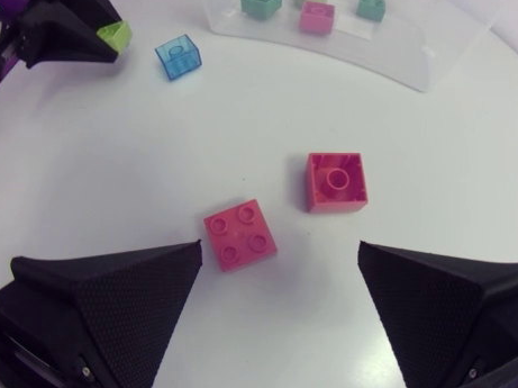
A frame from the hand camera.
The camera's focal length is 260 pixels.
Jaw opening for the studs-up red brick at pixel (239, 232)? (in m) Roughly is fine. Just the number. 0.03
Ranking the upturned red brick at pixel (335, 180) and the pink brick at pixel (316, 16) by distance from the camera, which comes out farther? pink brick
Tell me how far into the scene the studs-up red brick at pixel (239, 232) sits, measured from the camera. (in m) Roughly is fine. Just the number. 0.13
